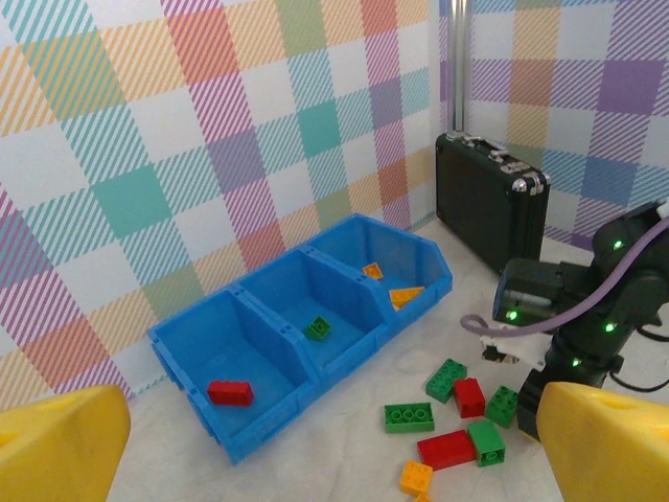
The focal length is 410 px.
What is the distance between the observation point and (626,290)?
13.37 inches

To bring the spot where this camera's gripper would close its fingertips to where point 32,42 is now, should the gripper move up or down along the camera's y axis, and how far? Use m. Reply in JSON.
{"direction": "up", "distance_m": 0.278}

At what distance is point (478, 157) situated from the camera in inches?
29.13

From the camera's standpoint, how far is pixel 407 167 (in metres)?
0.947

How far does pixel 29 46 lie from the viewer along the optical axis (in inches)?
18.52

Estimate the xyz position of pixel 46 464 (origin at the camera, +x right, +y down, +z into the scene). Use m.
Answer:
(-0.047, 0.035, 0.068)

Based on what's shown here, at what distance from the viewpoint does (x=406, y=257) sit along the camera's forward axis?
78.3 centimetres

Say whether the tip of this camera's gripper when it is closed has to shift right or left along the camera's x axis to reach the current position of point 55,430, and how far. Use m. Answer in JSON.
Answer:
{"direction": "left", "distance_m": 0.048}

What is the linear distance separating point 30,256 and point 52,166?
124 mm

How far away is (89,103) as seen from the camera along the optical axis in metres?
0.524

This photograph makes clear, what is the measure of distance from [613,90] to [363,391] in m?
0.679

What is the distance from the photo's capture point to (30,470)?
0.064 metres

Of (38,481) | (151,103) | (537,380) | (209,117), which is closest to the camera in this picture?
(38,481)

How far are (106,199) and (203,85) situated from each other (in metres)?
0.217

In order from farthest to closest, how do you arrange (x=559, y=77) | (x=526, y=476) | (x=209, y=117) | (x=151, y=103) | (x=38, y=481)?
(x=559, y=77), (x=209, y=117), (x=151, y=103), (x=526, y=476), (x=38, y=481)

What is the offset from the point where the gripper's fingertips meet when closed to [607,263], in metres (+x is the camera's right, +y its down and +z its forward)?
(0.243, -0.026, 0.262)

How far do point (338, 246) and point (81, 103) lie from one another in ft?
1.614

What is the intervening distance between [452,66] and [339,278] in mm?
564

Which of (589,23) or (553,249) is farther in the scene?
(553,249)

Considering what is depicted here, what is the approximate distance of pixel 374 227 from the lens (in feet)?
2.677

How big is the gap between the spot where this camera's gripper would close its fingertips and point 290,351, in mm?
510

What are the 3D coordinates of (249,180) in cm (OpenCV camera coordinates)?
(-13.6, -12.4, 70.6)

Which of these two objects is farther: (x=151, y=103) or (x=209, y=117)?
(x=209, y=117)

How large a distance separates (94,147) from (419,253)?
1.769ft

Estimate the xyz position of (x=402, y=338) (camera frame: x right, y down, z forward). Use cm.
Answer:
(12.5, 14.5, 69.4)

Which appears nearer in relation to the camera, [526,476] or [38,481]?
[38,481]

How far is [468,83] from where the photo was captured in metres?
0.925
